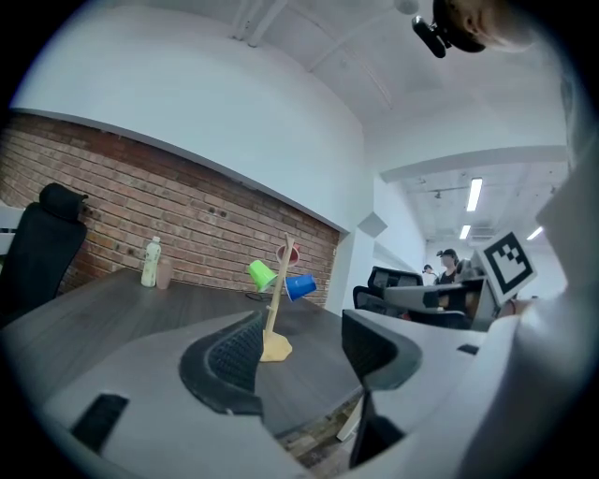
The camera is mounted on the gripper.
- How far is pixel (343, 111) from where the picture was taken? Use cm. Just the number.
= 137.7
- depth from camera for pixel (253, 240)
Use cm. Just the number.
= 91.3
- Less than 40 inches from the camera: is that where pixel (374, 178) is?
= No.
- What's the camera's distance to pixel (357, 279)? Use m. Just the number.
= 1.313
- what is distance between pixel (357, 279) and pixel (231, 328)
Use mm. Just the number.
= 1428
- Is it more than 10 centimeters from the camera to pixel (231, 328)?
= No.
